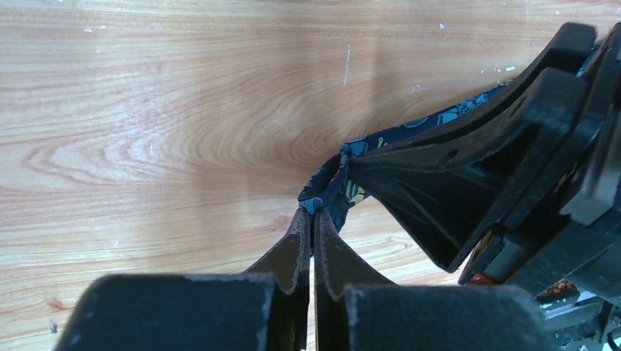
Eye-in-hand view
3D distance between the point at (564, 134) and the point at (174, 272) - 195 mm
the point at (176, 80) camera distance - 160 mm
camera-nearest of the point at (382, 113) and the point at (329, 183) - the point at (329, 183)
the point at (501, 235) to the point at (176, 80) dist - 161 mm
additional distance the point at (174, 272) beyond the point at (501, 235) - 78 mm
